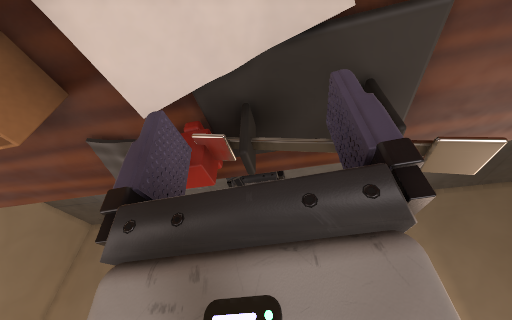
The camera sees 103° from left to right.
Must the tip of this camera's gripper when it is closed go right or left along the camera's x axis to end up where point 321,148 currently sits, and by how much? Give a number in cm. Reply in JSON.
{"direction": "right", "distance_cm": 5.2}

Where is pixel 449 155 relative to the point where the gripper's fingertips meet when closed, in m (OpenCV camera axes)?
(0.118, 0.024, -0.007)

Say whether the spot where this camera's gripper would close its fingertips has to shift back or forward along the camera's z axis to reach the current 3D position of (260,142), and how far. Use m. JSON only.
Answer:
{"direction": "forward", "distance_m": 0.034}

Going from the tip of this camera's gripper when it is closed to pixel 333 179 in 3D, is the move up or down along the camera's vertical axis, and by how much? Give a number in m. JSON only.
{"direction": "down", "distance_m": 0.033}

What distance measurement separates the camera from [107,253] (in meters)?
0.067

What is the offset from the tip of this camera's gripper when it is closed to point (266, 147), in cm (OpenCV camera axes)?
(1.2, 1.7, 3.7)

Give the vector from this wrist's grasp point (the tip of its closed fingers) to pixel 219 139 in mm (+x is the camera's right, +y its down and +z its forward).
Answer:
(-25, 11, 34)

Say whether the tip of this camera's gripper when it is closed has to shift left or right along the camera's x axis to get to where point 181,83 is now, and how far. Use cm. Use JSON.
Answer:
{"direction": "left", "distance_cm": 5.6}

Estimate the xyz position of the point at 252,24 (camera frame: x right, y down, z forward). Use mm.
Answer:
(-2, -90, 138)

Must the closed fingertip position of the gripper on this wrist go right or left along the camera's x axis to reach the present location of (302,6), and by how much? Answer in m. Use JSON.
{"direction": "right", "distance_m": 0.032}

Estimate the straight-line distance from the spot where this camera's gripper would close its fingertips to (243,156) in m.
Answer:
0.032

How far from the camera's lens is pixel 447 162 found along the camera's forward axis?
0.126m

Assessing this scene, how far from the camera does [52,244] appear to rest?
2.185 meters

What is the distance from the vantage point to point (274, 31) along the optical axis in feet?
0.455

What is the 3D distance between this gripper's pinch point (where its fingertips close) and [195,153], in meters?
0.065

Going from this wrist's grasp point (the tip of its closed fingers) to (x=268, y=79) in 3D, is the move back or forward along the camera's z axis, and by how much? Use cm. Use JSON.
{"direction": "forward", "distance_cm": 3.8}

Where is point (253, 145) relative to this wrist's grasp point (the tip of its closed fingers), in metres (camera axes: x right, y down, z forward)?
(0.002, 0.015, 0.039)

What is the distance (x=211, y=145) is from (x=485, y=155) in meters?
0.175
